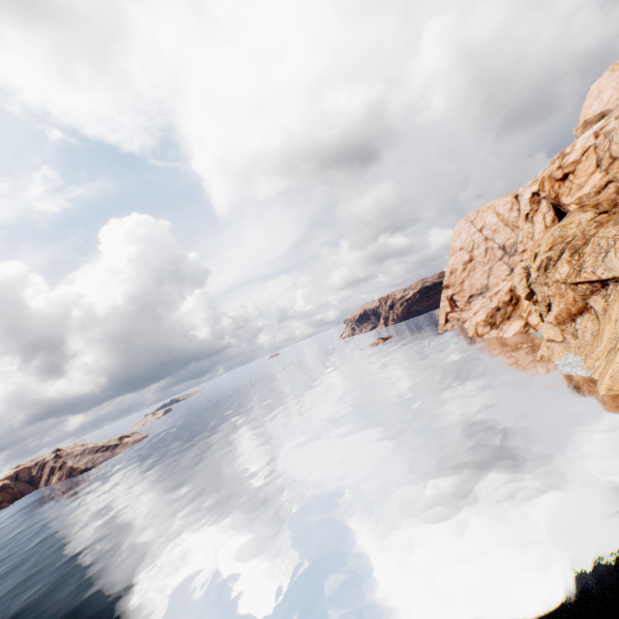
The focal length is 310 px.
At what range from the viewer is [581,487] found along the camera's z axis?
18.7 meters

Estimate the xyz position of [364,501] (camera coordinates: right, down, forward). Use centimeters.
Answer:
(464, 1629, 2627)

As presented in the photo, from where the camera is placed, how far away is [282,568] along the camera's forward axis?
74.2 ft

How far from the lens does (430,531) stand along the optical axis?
20.3 meters

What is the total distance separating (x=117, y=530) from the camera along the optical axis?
4291 centimetres

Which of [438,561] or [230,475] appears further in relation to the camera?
[230,475]

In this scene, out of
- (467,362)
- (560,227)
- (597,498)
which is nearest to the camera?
(597,498)

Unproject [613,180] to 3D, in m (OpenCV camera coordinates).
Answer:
(38.42, -16.31, 39.09)

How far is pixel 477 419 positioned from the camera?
31.7 m

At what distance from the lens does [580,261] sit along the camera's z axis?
118 feet

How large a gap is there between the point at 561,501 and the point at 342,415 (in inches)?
1347

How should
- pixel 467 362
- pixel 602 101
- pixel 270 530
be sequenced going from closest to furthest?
pixel 270 530 < pixel 467 362 < pixel 602 101

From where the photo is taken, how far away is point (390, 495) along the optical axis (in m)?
25.5

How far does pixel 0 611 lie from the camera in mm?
34094

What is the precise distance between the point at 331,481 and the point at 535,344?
118 ft

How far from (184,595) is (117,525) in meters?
28.5

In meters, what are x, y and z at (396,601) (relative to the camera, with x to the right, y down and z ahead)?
(4.67, 15.72, 16.69)

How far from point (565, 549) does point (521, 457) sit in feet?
27.7

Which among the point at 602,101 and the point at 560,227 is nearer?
the point at 560,227

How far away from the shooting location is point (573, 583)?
1405 cm

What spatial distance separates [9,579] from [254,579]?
1758 inches

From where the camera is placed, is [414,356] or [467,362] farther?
[414,356]

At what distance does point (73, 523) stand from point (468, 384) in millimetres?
69603
